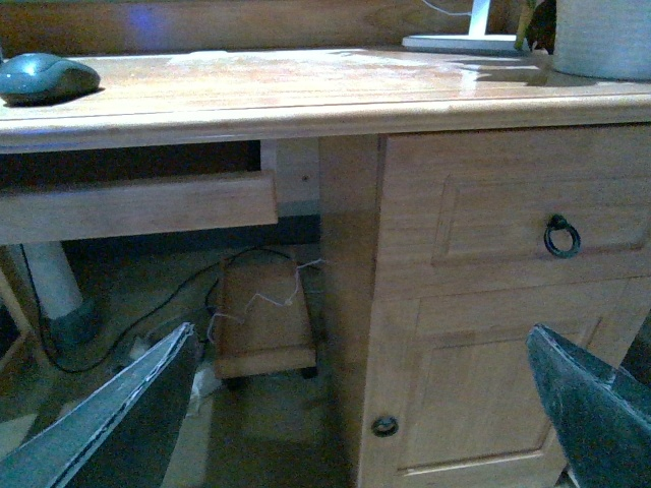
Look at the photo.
For a straight-on approach to the mouse at [35, 78], shift the end effector 26.7 cm left and 2.2 cm up.
Right now, the drawer at [471, 198] is 34.0 cm from the gripper tips.
